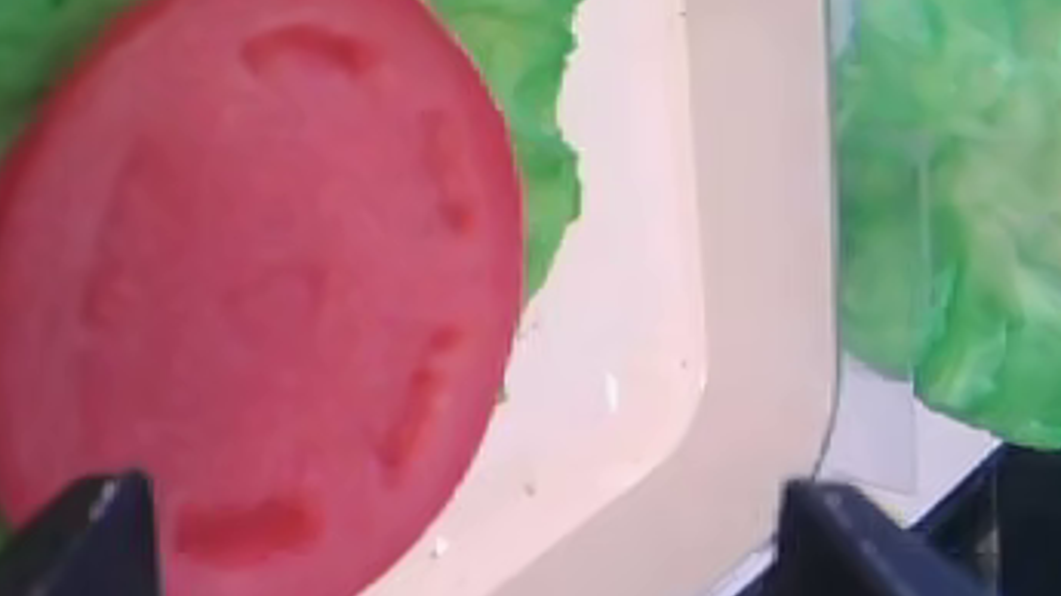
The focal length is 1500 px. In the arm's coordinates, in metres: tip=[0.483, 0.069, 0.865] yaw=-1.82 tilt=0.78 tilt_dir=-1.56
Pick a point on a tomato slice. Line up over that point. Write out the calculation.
Tomato slice: pixel (244, 293)
Spot straight below the gripper: (111, 387)
Error right in the picture ≈ 0.017 m
Error up in the picture ≈ 0.007 m
Picture right, in the arm's axes = (cos(yaw), sin(yaw)) = (cos(-1.82), sin(-1.82)) = (-0.247, -0.969)
Picture up, in the arm's axes = (-sin(yaw), cos(yaw)) = (0.969, -0.247)
Move = error right × picture right + error up × picture up = 0.017 × (-0.247, -0.969) + 0.007 × (0.969, -0.247) = (0.003, -0.018) m
New position = tip + move = (0.483, 0.069) + (0.003, -0.018) = (0.486, 0.051) m
Distance to move = √(0.003² + (-0.018)²) = 0.018 m
Already lined up (within 0.02 m)? 0.018 < 0.02, so yes
